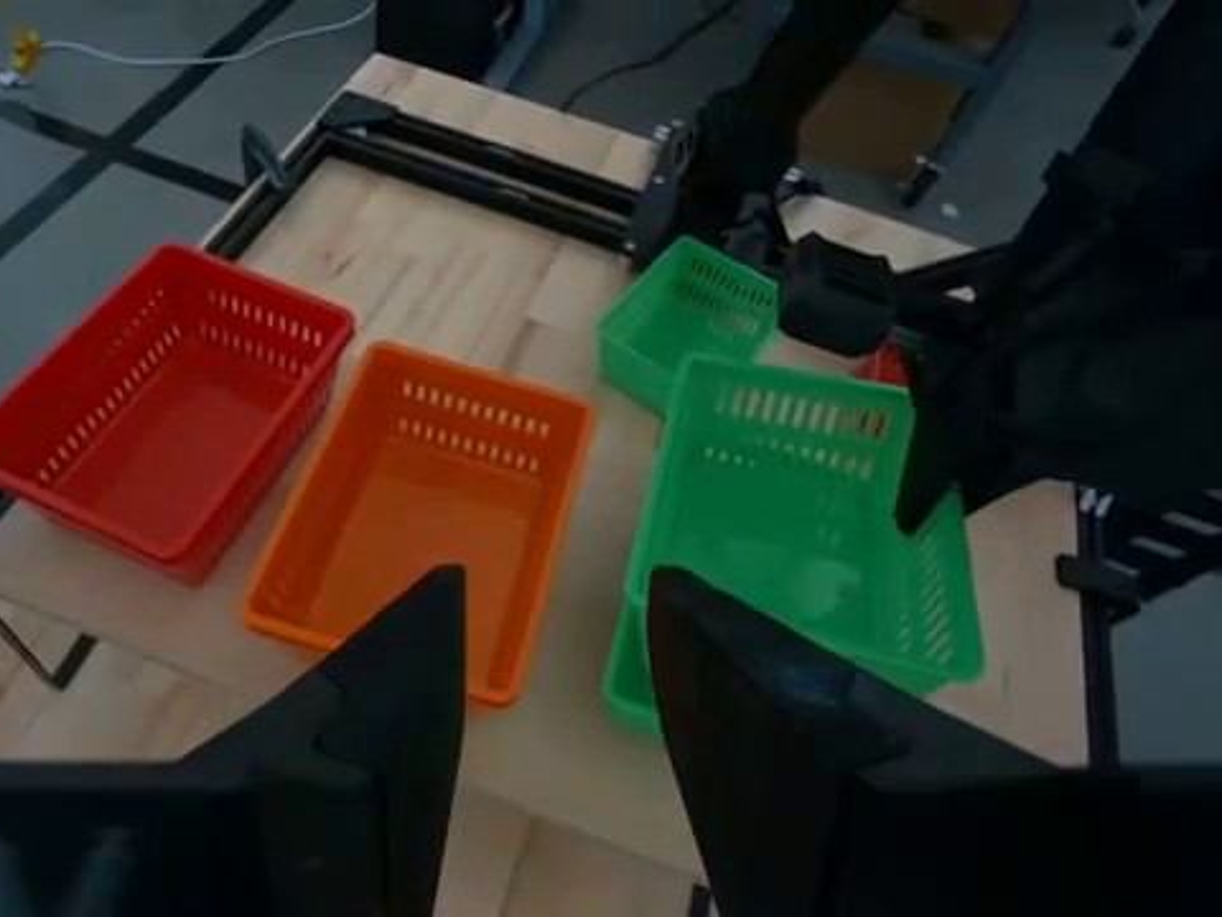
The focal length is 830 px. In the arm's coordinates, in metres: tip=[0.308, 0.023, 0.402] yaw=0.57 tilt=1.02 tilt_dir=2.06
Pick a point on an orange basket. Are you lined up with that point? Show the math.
Orange basket: at (441, 482)
Spot straight below the gripper: below the picture
Error right in the picture ≈ -0.007 m
Error up in the picture ≈ 0.197 m
Picture right, in the arm's axes = (cos(yaw), sin(yaw)) = (cos(0.57), sin(0.57)) = (0.842, 0.540)
Picture up, in the arm's axes = (-sin(yaw), cos(yaw)) = (-0.540, 0.842)
Move = error right * picture right + error up * picture up = -0.007 * (0.842, 0.540) + 0.197 * (-0.540, 0.842) = (-0.112, 0.162) m
Target = tip + move = (0.308, 0.023) + (-0.112, 0.162) = (0.196, 0.185) m
Length of the move = sqrt((-0.112)^2 + 0.162^2) = 0.197 m
Lined up (within 0.02 m)? 0.197 >= 0.02, so no
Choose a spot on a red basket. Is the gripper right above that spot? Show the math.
Red basket: at (146, 431)
Spot straight below the gripper: below the picture
Error right in the picture ≈ -0.157 m
Error up in the picture ≈ 0.216 m
Picture right, in the arm's axes = (cos(yaw), sin(yaw)) = (cos(0.57), sin(0.57)) = (0.842, 0.540)
Picture up, in the arm's axes = (-sin(yaw), cos(yaw)) = (-0.540, 0.842)
Move = error right * picture right + error up * picture up = -0.157 * (0.842, 0.540) + 0.216 * (-0.540, 0.842) = (-0.249, 0.097) m
Target = tip + move = (0.308, 0.023) + (-0.249, 0.097) = (0.059, 0.120) m
Length of the move = sqrt((-0.249)^2 + 0.097^2) = 0.267 m
Lined up (within 0.02 m)? 0.267 >= 0.02, so no
